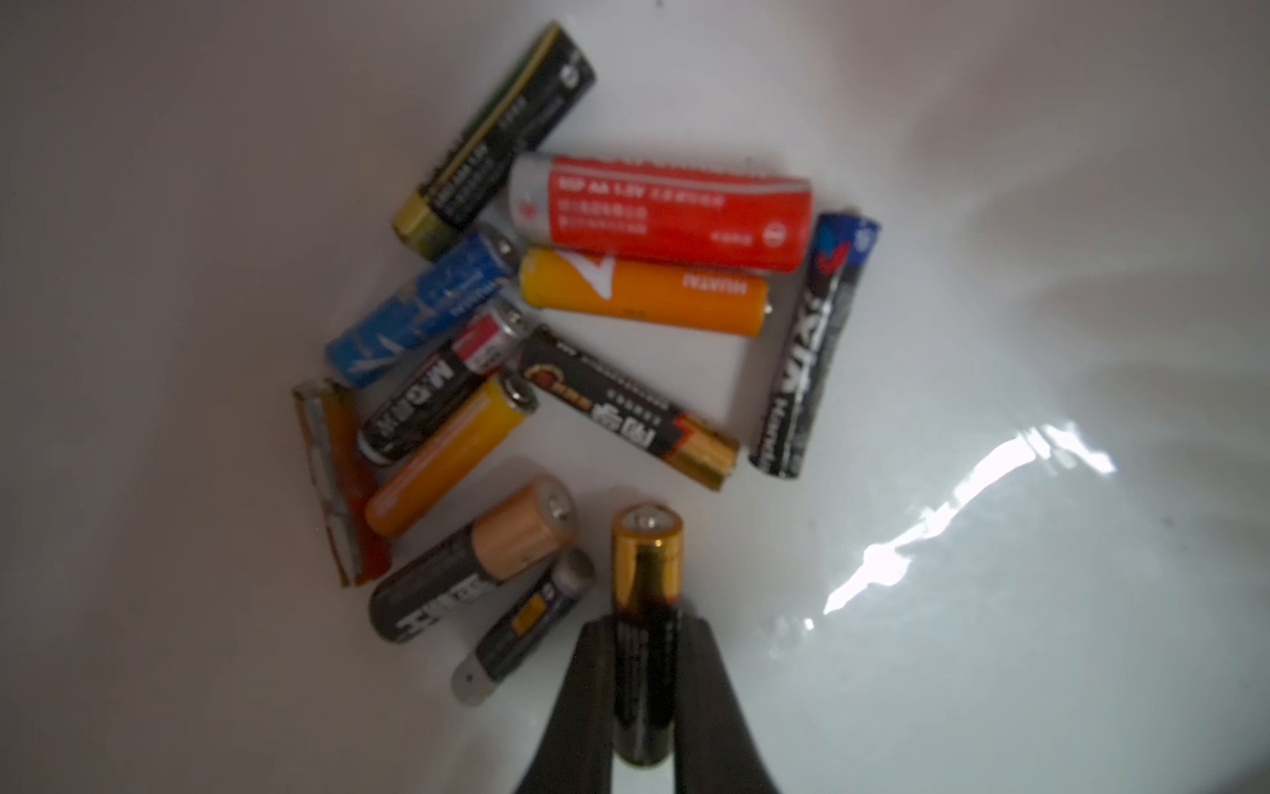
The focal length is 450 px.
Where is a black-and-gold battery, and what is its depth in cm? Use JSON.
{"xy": [645, 525], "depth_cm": 8.8}
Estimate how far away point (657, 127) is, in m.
0.079
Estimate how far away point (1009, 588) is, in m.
0.086
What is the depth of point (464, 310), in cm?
8.7
